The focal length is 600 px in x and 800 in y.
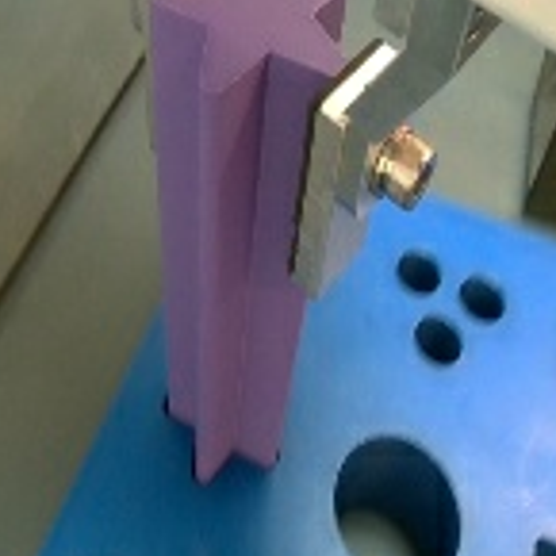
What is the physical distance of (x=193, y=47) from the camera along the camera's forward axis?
128 millimetres

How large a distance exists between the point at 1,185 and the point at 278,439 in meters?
0.199

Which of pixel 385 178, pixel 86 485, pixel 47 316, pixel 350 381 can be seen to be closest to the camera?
pixel 385 178

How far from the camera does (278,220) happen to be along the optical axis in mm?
147

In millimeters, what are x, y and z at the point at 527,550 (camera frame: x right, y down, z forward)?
(83, 69, 208)

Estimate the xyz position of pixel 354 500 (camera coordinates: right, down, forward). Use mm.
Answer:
(31, 69, 251)

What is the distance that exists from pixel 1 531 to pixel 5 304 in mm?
95

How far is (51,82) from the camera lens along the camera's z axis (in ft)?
1.129

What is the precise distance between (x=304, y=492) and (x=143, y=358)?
7.4cm

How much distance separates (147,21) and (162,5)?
0.033 feet

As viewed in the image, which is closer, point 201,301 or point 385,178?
point 385,178

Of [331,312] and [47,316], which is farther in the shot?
[47,316]

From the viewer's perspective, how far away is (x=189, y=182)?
0.146m

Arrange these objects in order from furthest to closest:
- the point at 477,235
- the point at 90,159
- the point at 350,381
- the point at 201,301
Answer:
1. the point at 90,159
2. the point at 477,235
3. the point at 350,381
4. the point at 201,301

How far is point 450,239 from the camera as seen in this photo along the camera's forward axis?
0.898ft

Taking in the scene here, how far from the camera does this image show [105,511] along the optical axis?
0.202 m

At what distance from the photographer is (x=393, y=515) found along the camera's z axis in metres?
0.254

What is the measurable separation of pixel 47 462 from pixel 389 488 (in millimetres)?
150

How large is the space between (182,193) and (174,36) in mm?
31

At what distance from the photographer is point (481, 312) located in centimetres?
27.2

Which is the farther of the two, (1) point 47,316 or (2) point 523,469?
(1) point 47,316

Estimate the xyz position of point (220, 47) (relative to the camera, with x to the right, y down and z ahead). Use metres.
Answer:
(-0.012, -0.035, 0.123)

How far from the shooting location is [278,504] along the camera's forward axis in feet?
0.686
